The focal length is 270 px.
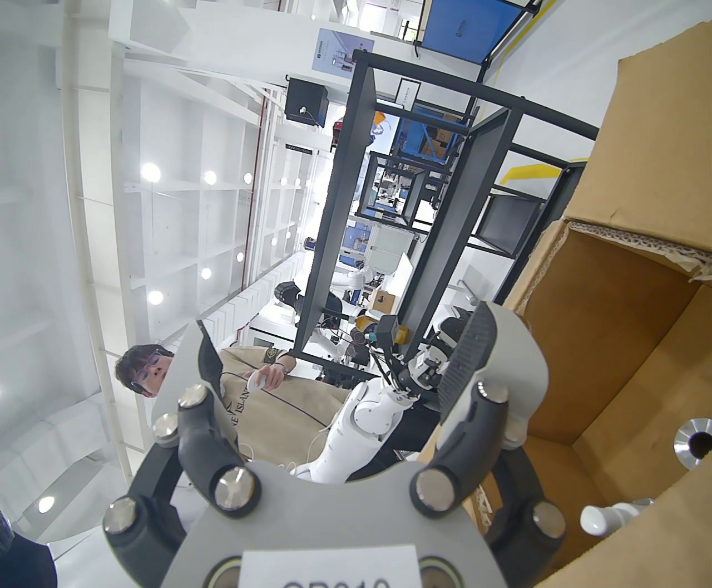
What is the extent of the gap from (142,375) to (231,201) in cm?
442.8

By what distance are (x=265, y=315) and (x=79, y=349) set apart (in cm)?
272.0

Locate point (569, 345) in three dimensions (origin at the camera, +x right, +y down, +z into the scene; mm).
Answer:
(218, 50, 253)

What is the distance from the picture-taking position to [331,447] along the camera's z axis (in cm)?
56.1

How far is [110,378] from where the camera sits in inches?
140.76

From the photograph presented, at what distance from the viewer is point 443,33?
247.7 cm

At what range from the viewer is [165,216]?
3668 mm

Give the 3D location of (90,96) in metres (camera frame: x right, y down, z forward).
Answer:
(-2.545, -1.979, 2.407)

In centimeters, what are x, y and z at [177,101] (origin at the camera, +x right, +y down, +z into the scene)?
(-217.3, -247.9, 326.9)

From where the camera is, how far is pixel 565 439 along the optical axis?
0.29 m

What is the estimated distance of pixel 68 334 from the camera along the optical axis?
10.199 ft

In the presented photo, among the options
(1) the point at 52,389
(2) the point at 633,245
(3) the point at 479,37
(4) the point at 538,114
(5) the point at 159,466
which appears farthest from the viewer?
(1) the point at 52,389

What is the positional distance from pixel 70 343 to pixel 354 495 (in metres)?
4.66

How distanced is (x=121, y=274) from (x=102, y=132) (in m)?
1.54

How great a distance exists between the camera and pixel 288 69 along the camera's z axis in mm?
2684

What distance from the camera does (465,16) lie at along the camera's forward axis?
2.27 m

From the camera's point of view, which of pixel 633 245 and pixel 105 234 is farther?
pixel 105 234

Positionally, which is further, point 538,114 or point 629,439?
point 538,114

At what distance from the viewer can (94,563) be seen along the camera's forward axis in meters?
0.33

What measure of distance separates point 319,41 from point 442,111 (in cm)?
142.6

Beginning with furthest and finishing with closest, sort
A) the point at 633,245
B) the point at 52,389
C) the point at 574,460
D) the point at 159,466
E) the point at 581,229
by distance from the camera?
the point at 52,389
the point at 574,460
the point at 581,229
the point at 633,245
the point at 159,466

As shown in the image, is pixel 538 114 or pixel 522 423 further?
pixel 538 114

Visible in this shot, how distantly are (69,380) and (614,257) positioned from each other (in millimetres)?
4981
